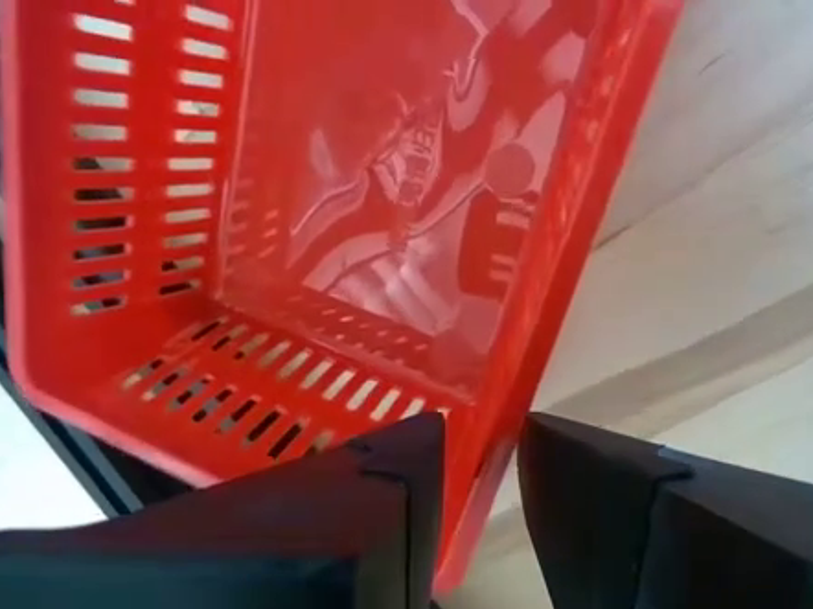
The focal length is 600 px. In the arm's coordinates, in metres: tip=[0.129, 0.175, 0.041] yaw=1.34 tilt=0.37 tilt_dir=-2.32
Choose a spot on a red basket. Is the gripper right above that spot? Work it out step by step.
Red basket: at (309, 173)
Spot straight below the gripper: (482, 439)
Gap right in the picture ≈ -0.057 m
Gap up in the picture ≈ 0.053 m
Picture right, in the arm's axes = (cos(yaw), sin(yaw)) = (cos(1.34), sin(1.34)) = (0.229, 0.973)
Picture up, in the arm's axes = (-sin(yaw), cos(yaw)) = (-0.973, 0.229)
Move = gap right × picture right + gap up × picture up = -0.057 × (0.229, 0.973) + 0.053 × (-0.973, 0.229) = (-0.065, -0.043) m
Target = tip + move = (0.129, 0.175) + (-0.065, -0.043) = (0.064, 0.132) m
Length of the move = √((-0.065)² + (-0.043)²) = 0.078 m
Lined up (within 0.02 m)? 0.078 ≥ 0.02, so no
